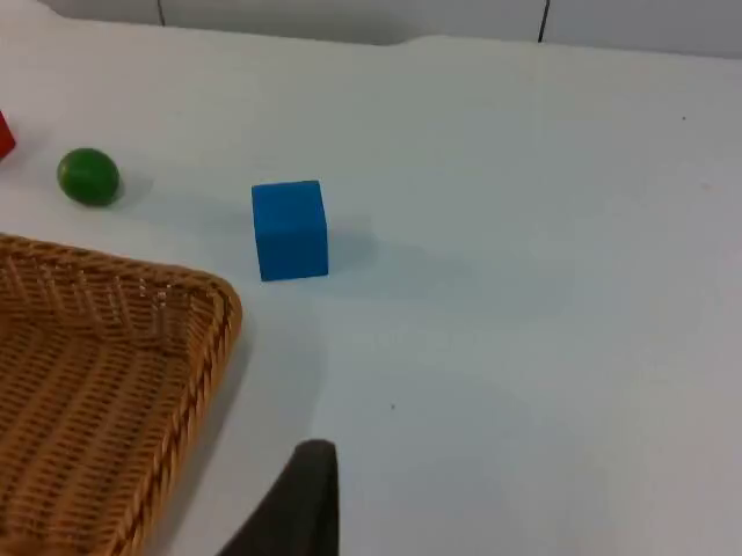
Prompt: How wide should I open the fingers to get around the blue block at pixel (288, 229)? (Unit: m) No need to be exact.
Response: 0.05m or so.

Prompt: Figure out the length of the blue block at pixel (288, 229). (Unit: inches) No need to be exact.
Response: Roughly 3in at its longest.

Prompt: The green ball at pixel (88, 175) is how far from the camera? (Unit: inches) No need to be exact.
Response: Its depth is about 21in.

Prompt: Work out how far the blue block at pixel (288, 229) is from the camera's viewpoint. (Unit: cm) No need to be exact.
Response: I'd estimate 48cm.

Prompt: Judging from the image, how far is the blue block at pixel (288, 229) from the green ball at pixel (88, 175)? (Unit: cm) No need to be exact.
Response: About 17cm, straight-line.

